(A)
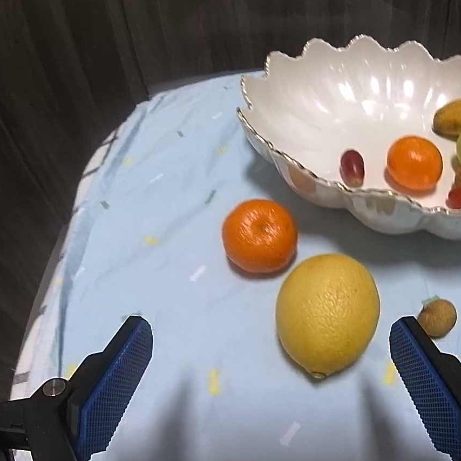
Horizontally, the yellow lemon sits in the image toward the right.
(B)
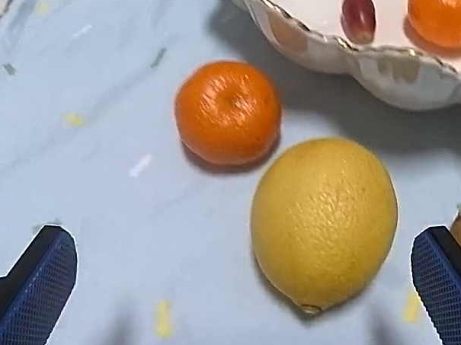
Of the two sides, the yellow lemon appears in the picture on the right.
